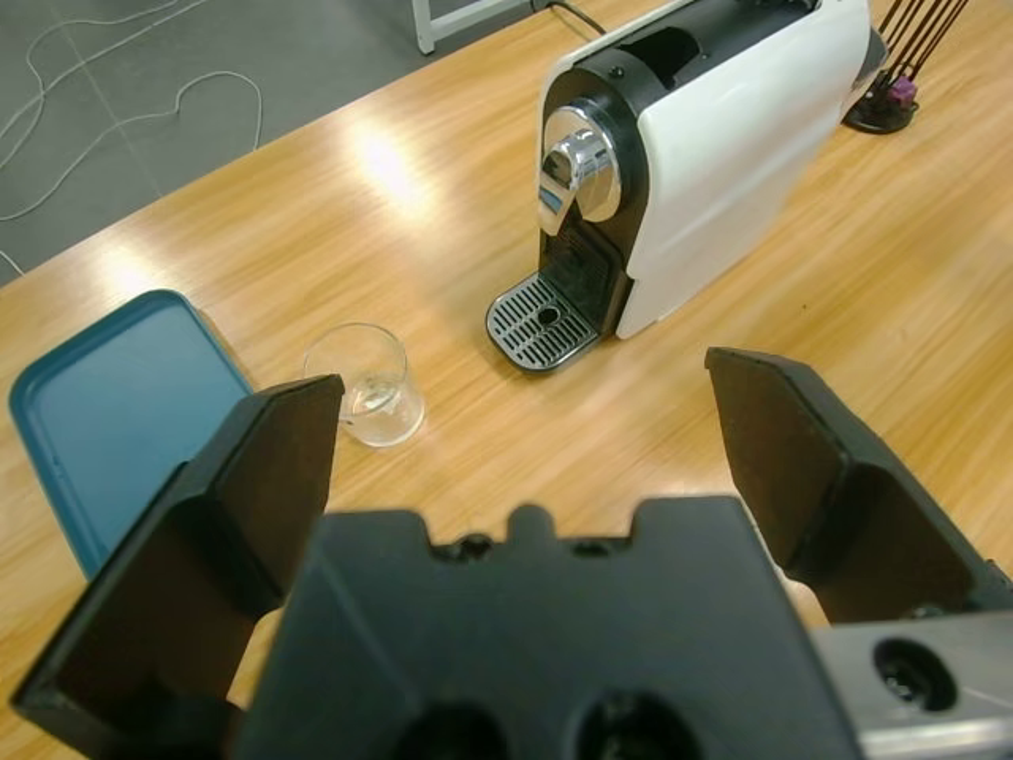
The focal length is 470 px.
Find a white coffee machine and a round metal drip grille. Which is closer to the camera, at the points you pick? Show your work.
White coffee machine: at (684, 122), depth ≈ 24.1 cm
Round metal drip grille: at (532, 323), depth ≈ 40.5 cm
Comparison: 24.1 < 40.5
Closer: white coffee machine
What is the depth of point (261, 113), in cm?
153.5
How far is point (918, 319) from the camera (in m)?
0.438
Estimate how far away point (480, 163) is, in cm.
50.1
